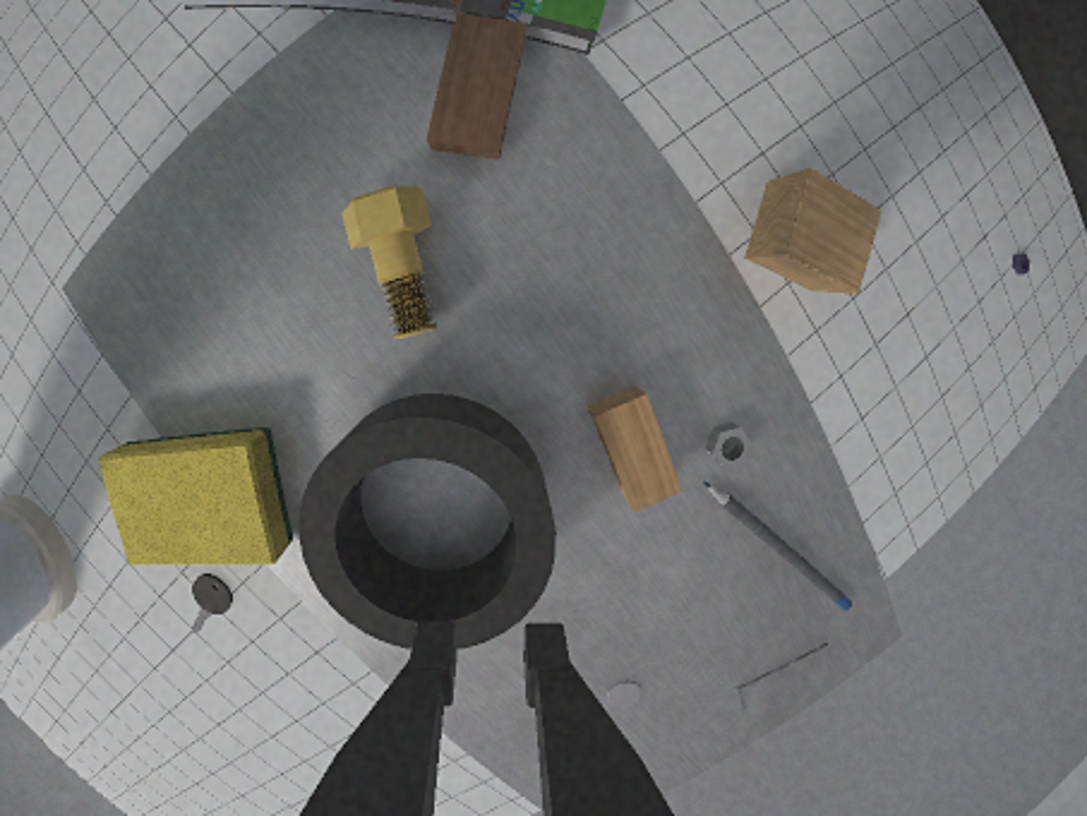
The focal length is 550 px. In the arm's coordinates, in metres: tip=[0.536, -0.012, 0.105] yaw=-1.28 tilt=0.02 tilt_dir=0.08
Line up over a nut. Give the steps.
Nut: pixel (735, 452)
Going straight down, the gripper lands at: (493, 474)
Offset right in the picture ~ 0.121 m
Offset up in the picture ~ 0.014 m
Picture right, in the arm's axes = (cos(yaw), sin(yaw)) = (cos(-1.28), sin(-1.28)) = (0.287, -0.958)
Picture up, in the arm's axes = (-sin(yaw), cos(yaw)) = (0.958, 0.287)
Move = offset right * picture right + offset up * picture up = 0.121 * (0.287, -0.958) + 0.014 * (0.958, 0.287) = (0.048, -0.112) m
Goal = tip + move = (0.536, -0.012) + (0.048, -0.112) = (0.584, -0.124) m
Distance to move = sqrt(0.048**2 + (-0.112)**2) = 0.122 m
Lined up to begin with (within 0.02 m)? 0.122 >= 0.02, so no
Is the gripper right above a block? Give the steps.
Block: pixel (634, 447)
Going straight down, the gripper lands at: (493, 474)
Offset right in the picture ~ 0.062 m
Offset up in the picture ~ 0.020 m
Picture right, in the arm's axes = (cos(yaw), sin(yaw)) = (cos(-1.28), sin(-1.28)) = (0.287, -0.958)
Picture up, in the arm's axes = (-sin(yaw), cos(yaw)) = (0.958, 0.287)
Move = offset right * picture right + offset up * picture up = 0.062 * (0.287, -0.958) + 0.020 * (0.958, 0.287) = (0.037, -0.054) m
Goal = tip + move = (0.536, -0.012) + (0.037, -0.054) = (0.573, -0.066) m
Distance to move = sqrt(0.037**2 + (-0.054)**2) = 0.065 m
Lined up (within 0.02 m)? 0.065 >= 0.02, so no
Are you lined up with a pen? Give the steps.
Pen: pixel (778, 546)
Going straight down, the gripper lands at: (493, 474)
Offset right in the picture ~ 0.155 m
Offset up in the picture ~ -0.038 m
Picture right, in the arm's axes = (cos(yaw), sin(yaw)) = (cos(-1.28), sin(-1.28)) = (0.287, -0.958)
Picture up, in the arm's axes = (-sin(yaw), cos(yaw)) = (0.958, 0.287)
Move = offset right * picture right + offset up * picture up = 0.155 * (0.287, -0.958) + (-0.038) * (0.958, 0.287) = (0.008, -0.159) m
Goal = tip + move = (0.536, -0.012) + (0.008, -0.159) = (0.544, -0.171) m
Distance to move = sqrt(0.008**2 + (-0.159)**2) = 0.159 m
Lined up (within 0.02 m)? 0.159 >= 0.02, so no
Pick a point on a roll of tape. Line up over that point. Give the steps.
Roll of tape: pixel (404, 586)
Going straight down, the gripper lands at: (493, 474)
Offset right in the picture ~ -0.042 m
Offset up in the picture ~ -0.050 m
Picture right, in the arm's axes = (cos(yaw), sin(yaw)) = (cos(-1.28), sin(-1.28)) = (0.287, -0.958)
Picture up, in the arm's axes = (-sin(yaw), cos(yaw)) = (0.958, 0.287)
Move = offset right * picture right + offset up * picture up = -0.042 * (0.287, -0.958) + (-0.050) * (0.958, 0.287) = (-0.060, 0.026) m
Goal = tip + move = (0.536, -0.012) + (-0.060, 0.026) = (0.476, 0.014) m
Distance to move = sqrt((-0.060)**2 + 0.026**2) = 0.065 m
Lined up to begin with (within 0.02 m)? 0.065 >= 0.02, so no
